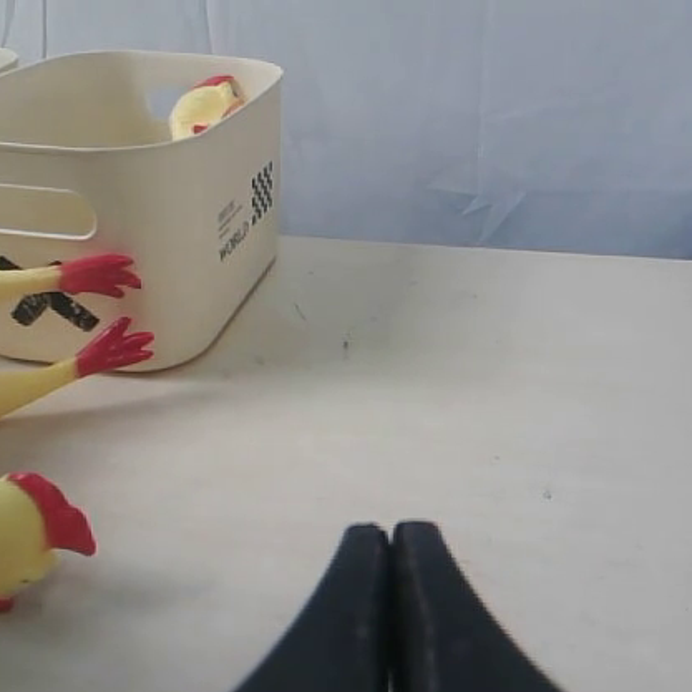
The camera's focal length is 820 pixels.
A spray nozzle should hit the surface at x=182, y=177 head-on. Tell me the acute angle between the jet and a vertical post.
Around 84 deg.
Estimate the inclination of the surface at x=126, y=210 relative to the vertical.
Around 5 deg.
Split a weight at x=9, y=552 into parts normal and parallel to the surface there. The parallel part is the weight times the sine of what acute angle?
Around 68 deg.
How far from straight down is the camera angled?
Around 60 deg.
